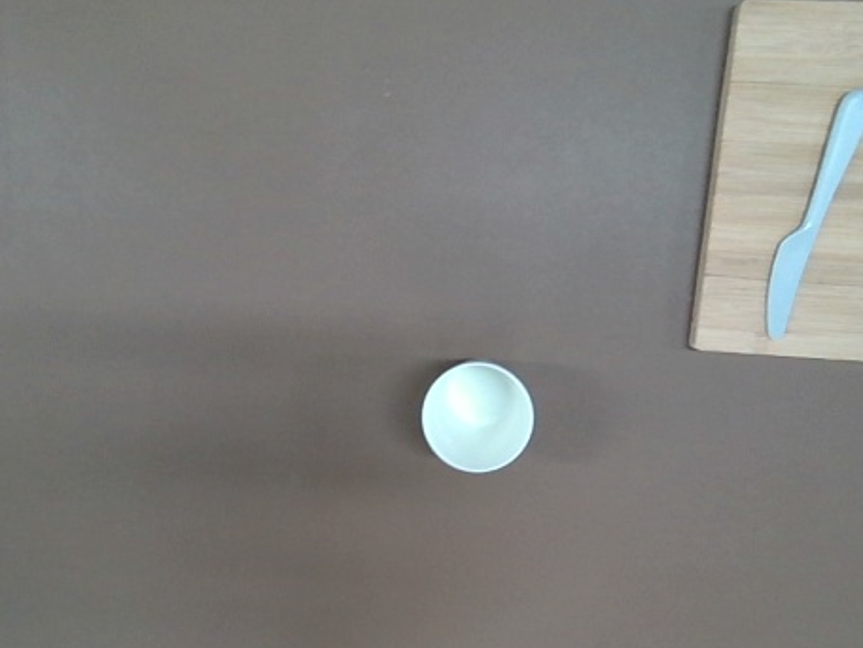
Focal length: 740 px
Question: What's the actual width across the cup @ column 475, row 417? (Unit: cm) Digits only.
Answer: 7.8

